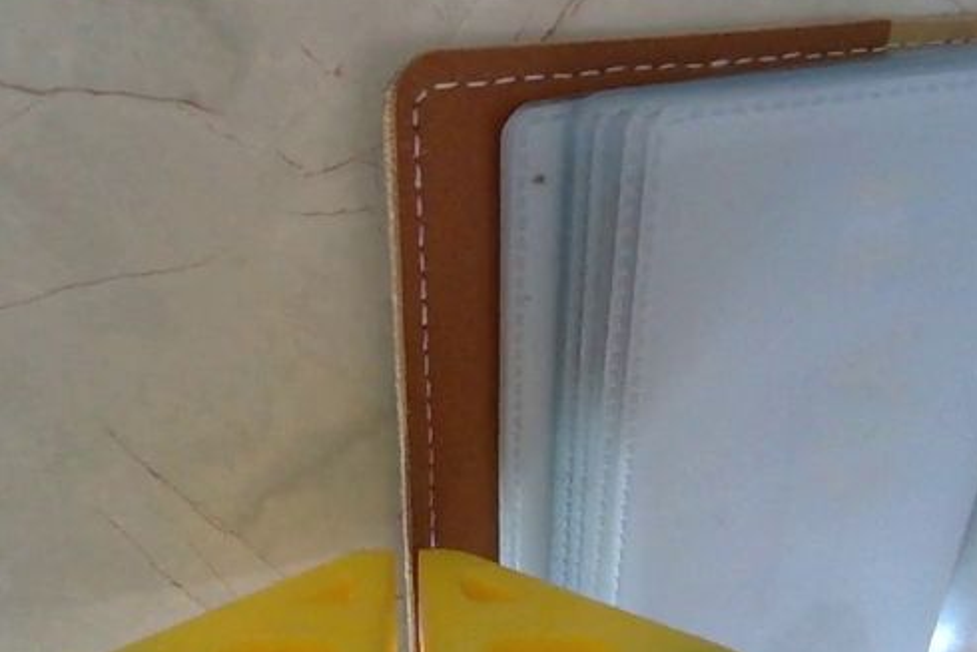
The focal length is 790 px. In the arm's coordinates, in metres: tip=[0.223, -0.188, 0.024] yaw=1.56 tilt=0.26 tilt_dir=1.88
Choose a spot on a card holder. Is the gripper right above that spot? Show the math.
Card holder: at (453, 212)
Where the gripper would land: (388, 536)
Error right in the image: about 0.007 m
Error up in the image: about 0.045 m
Image right, in the arm's axes = (cos(yaw), sin(yaw)) = (cos(1.56), sin(1.56)) = (0.011, 1.000)
Image up, in the arm's axes = (-sin(yaw), cos(yaw)) = (-1.000, 0.011)
Move = error right * image right + error up * image up = 0.007 * (0.011, 1.000) + 0.045 * (-1.000, 0.011) = (-0.045, 0.007) m
Target = tip + move = (0.223, -0.188) + (-0.045, 0.007) = (0.178, -0.181) m
Length of the move = sqrt((-0.045)^2 + 0.007^2) = 0.046 m
Lined up (within 0.02 m)? 0.046 >= 0.02, so no
